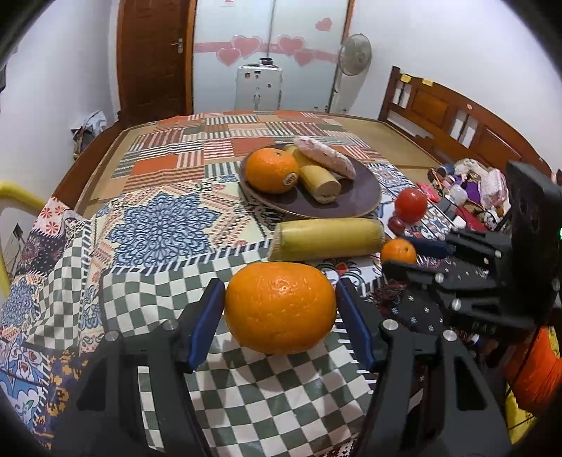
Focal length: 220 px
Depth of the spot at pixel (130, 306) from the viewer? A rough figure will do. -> 139 mm
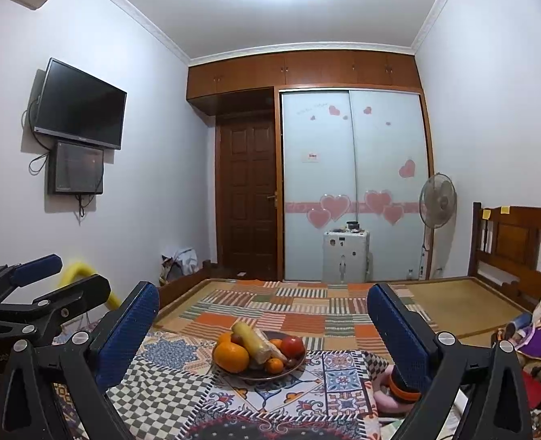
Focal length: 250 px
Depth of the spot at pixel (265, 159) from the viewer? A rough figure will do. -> 2986 mm
